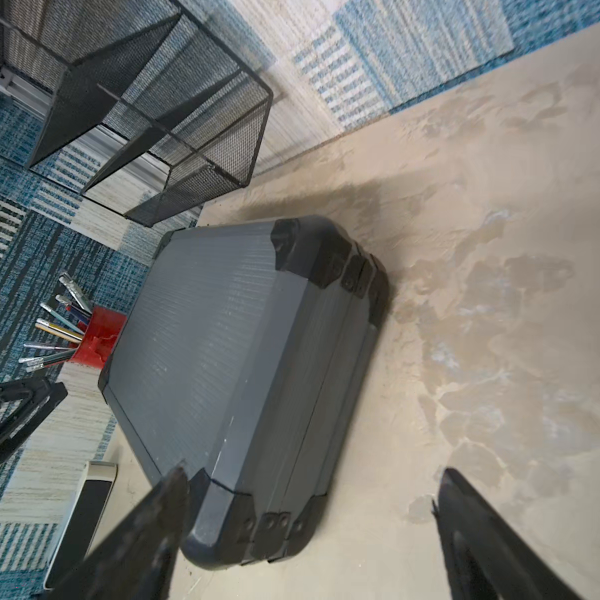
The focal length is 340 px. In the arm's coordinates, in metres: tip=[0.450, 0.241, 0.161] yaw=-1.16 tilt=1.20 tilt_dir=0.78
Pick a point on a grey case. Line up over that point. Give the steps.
Grey case: at (212, 338)
Spot straight below the gripper: (494, 517)
Offset right in the image ≈ -0.150 m
Offset up in the image ≈ 0.114 m
Image right, in the arm's axes = (cos(yaw), sin(yaw)) = (cos(-1.16), sin(-1.16)) = (0.399, -0.917)
Image up, in the arm's axes = (-sin(yaw), cos(yaw)) = (0.917, 0.399)
Move = offset right × image right + offset up × image up = -0.150 × (0.399, -0.917) + 0.114 × (0.917, 0.399) = (0.045, 0.183) m
New position = tip + move = (0.450, 0.241) + (0.045, 0.183) = (0.495, 0.424) m
Length of the move = √(0.045² + 0.183²) = 0.188 m
Lined up to begin with (within 0.02 m)? 0.188 ≥ 0.02, so no
